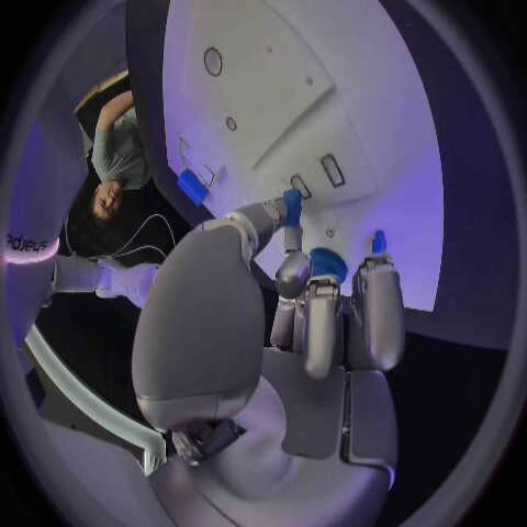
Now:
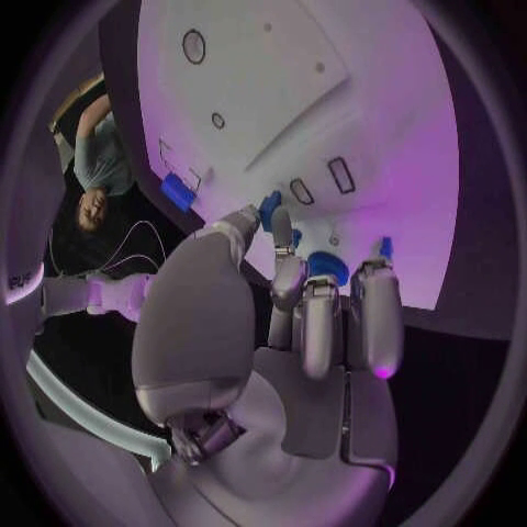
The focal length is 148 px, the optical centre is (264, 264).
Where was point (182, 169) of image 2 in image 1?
[198, 166]
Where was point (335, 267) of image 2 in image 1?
[333, 262]
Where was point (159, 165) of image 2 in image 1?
[177, 161]
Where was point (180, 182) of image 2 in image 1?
[195, 178]
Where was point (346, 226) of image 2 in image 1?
[342, 221]
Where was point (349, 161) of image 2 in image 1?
[339, 158]
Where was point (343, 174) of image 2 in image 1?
[334, 169]
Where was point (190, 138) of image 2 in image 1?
[206, 138]
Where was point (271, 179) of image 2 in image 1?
[274, 176]
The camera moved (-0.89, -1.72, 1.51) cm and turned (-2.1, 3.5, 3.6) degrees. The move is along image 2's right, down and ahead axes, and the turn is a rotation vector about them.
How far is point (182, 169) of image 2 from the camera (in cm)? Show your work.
Match in image 1: (198, 166)
Lens distortion: too large to triangulate
Depth ≈ 16.1 cm
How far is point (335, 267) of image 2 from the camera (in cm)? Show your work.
Match in image 1: (333, 262)
Lens distortion: small
Without the rotation = (333, 262) rotated by (2.1, -3.5, -3.6) degrees = (322, 253)
Shift in y = 253 - 267 = -14 px
Pixels from centre = 253 - 264 = -11 px
Depth = (focal length · move down - pixels from centre · move ahead) / shift = (148 · (-1.72) - (-11) · 1.51) / (-14) = (-254.56 - (-16.61)) / (-14) = -237.95 / (-14) = 17.0 cm
